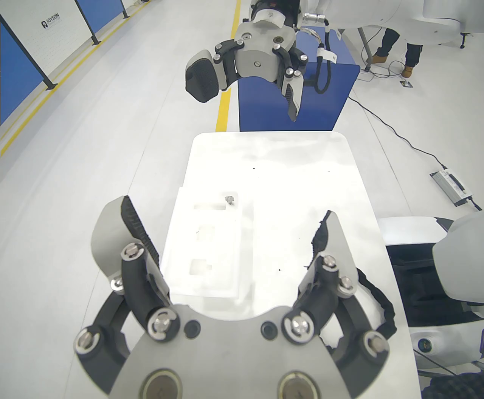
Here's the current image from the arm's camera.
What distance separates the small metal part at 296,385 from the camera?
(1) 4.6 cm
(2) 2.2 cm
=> 1
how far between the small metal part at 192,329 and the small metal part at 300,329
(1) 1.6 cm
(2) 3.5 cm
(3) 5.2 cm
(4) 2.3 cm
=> 2
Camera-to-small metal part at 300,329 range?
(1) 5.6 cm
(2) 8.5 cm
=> 1
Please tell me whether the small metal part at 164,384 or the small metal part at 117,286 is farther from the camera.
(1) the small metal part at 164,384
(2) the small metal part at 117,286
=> 2
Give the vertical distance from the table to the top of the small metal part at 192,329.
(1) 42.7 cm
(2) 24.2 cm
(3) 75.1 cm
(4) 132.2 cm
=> 1
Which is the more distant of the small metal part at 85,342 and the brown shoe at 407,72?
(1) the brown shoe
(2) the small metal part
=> 1
